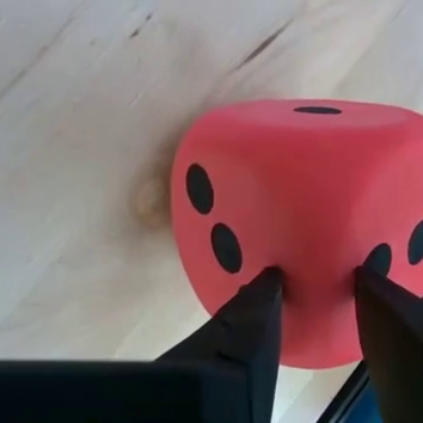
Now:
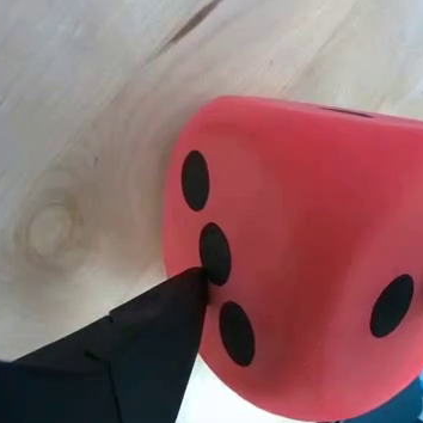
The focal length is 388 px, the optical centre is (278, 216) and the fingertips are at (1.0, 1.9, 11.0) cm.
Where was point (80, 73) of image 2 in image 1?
[182, 82]
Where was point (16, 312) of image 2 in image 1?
[121, 257]
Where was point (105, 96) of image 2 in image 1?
[196, 100]
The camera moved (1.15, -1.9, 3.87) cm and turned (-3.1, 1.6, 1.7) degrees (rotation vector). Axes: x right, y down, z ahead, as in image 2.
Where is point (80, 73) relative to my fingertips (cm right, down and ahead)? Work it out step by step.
In image 1: (182, 82)
Lens distortion: small
Without the rotation = (182, 82) rotated by (3.1, -1.6, -1.7) degrees = (164, 60)
Shift in x = 164 - 80 = 84 px
Pixels from centre = 164 - 278 = -114 px
Depth = (focal length · move right - pixels from centre · move ahead) / shift = (388 · 1.15 - (-114) · 3.87) / 84 = (446.2 - (-441.18)) / 84 = 887.38 / 84 = 10.6 cm
Right of the camera = (x - centre x) · depth / focal length = (80 - 278) · 10.6 / 388 = -5.4 cm
Down from the camera = (y - centre y) · depth / focal length = (73 - 216) · 10.6 / 388 = -3.9 cm
From the fingertips = (right, down, depth) - fingertips = (-5.4, -3.9, 10.6) - (1.0, 1.9, 11.0) = (-6.4, -5.8, -0.4) cm
Would the fingertips close on that exact spot? no
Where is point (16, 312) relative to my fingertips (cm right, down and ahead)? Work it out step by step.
In image 1: (121, 257)
Lens distortion: small
Without the rotation = (121, 257) rotated by (3.1, -1.6, -1.7) degrees = (110, 241)
Shift in x = 110 - 16 = 94 px
Pixels from centre = 110 - 278 = -168 px
Depth = (focal length · move right - pixels from centre · move ahead) / shift = (388 · 1.15 - (-168) · 3.87) / 94 = (446.2 - (-650.16)) / 94 = 1096.36 / 94 = 11.7 cm
Right of the camera = (x - centre x) · depth / focal length = (16 - 278) · 11.7 / 388 = -7.9 cm
Down from the camera = (y - centre y) · depth / focal length = (312 - 216) · 11.7 / 388 = 2.9 cm
From the fingertips = (right, down, depth) - fingertips = (-7.9, 2.9, 11.7) - (1.0, 1.9, 11.0) = (-8.9, 1.0, 0.7) cm
Would the fingertips close on that exact spot? no
